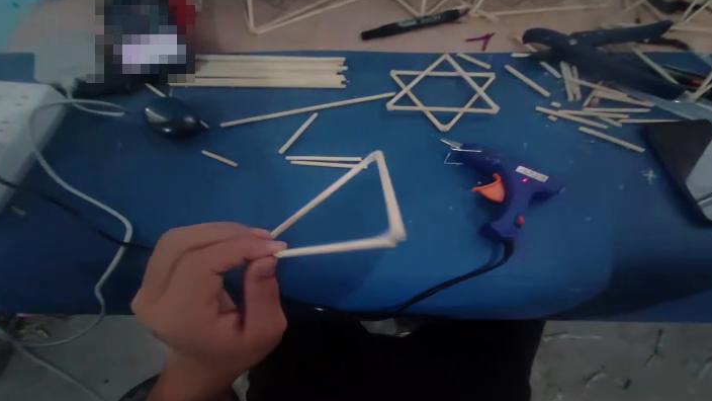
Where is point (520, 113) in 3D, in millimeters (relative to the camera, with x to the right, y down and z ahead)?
(180, -118, 393)

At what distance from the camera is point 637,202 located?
1.039ft

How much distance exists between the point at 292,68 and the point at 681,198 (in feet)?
1.47

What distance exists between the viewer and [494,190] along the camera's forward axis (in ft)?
1.01

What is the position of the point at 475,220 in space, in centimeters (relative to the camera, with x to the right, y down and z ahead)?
(10.9, 2.6, 29.6)

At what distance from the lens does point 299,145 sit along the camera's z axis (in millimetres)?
363

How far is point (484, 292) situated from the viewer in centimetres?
28.4

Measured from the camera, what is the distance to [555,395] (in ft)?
2.75

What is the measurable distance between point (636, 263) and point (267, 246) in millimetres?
321

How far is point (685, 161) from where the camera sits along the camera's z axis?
352mm

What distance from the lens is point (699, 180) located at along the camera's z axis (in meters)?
0.34

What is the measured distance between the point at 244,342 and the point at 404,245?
16.8cm

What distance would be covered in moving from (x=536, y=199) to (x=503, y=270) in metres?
0.10

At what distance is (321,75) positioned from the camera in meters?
0.43

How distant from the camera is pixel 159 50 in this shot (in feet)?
1.51

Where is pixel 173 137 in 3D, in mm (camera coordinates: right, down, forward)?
(-185, -79, 371)
